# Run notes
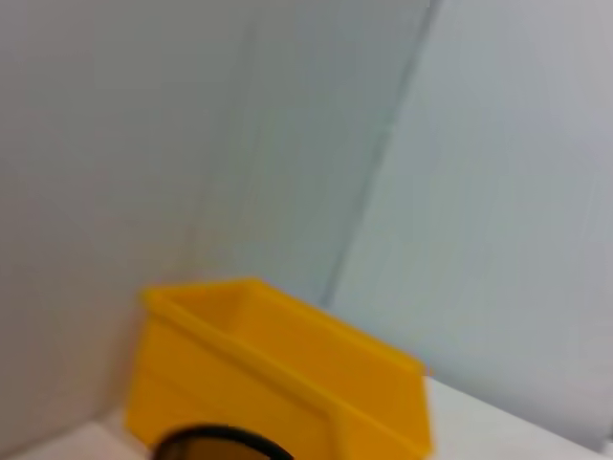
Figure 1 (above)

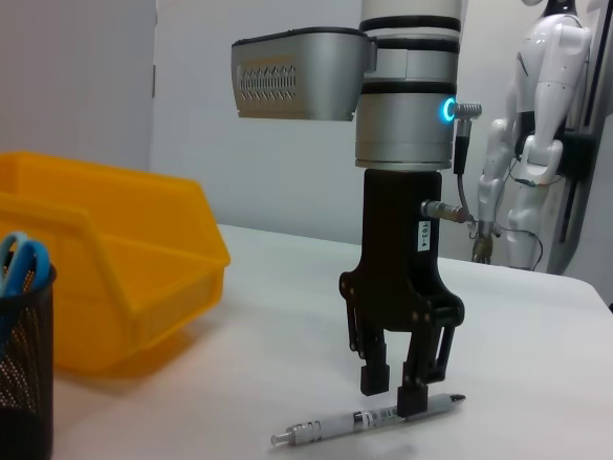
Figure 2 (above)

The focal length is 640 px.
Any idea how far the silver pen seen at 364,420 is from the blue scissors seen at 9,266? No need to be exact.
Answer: ~0.23 metres.
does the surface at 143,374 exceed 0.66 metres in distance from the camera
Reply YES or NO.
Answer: NO.
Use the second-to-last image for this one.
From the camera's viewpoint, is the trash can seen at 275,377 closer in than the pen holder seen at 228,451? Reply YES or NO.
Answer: NO.
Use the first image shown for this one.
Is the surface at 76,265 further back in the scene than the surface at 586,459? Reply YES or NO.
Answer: NO.
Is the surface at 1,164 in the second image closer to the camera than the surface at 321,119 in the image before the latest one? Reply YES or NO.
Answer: YES.
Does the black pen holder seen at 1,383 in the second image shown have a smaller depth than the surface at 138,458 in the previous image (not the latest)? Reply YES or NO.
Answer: YES.
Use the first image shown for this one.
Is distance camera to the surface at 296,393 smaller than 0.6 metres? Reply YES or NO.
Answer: YES.
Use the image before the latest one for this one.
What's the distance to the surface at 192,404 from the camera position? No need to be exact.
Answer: ~0.47 metres.
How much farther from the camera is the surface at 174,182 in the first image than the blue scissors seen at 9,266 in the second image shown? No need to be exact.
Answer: 0.15 metres.
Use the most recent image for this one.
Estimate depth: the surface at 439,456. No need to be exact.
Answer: ~0.39 metres.
